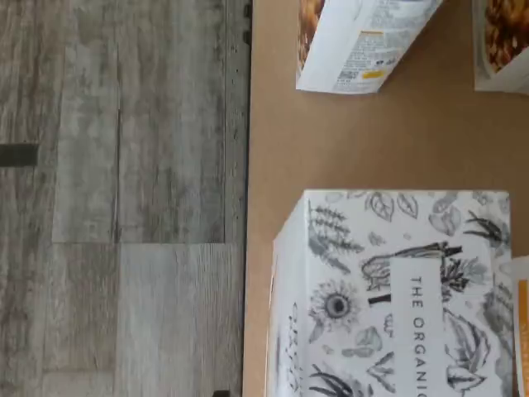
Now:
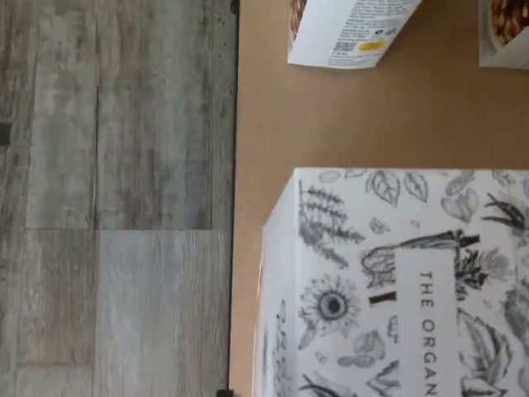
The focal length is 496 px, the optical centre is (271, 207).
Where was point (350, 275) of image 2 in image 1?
[352, 280]
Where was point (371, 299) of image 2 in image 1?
[370, 300]
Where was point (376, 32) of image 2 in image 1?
[377, 62]
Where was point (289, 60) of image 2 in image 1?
[297, 87]
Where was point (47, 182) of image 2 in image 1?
[72, 199]
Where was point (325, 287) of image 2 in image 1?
[331, 290]
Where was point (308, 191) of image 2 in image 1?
[316, 209]
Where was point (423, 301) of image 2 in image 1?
[414, 302]
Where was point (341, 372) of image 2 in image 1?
[345, 362]
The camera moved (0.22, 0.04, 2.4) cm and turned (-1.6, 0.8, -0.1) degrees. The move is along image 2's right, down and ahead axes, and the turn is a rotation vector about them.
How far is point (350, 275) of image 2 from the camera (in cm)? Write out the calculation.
Match in image 1: (352, 280)
Lens distortion: small
With the camera's turn undone = (352, 280) rotated by (1.6, -0.8, 0.1) degrees = (345, 266)
Parallax in y = 266 - 275 = -9 px, too small to triangulate
Estimated depth ≈ 12.5 cm
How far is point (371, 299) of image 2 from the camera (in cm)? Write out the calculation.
Match in image 1: (370, 300)
Lens distortion: small
With the camera's turn undone = (370, 300) rotated by (1.6, -0.8, 0.1) degrees = (362, 286)
Parallax in y = 286 - 299 = -13 px
Pixels from centre = 286 - 207 = 79 px
Depth = (focal length * move down - pixels from centre * move ahead) / parallax = (496 * 0.04 - 79 * 2.4) / (-13) = (19.84 - 189.6) / (-13) = -169.76 / (-13) = 13.1 cm
